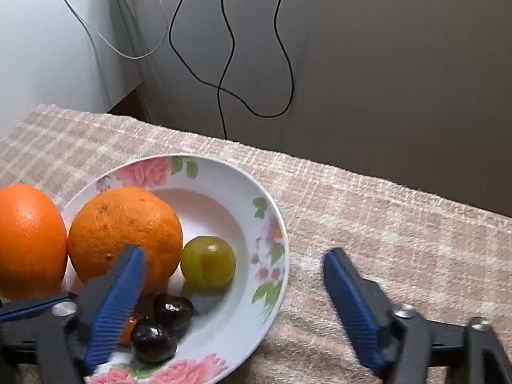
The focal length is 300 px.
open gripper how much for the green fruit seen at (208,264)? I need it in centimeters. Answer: Best guess: 3.3 cm.
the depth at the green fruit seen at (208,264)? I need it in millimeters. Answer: Approximately 163 mm.
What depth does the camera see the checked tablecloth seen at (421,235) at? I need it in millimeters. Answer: 182 mm.
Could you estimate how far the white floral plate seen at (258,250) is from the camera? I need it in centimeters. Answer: Depth: 17.2 cm.
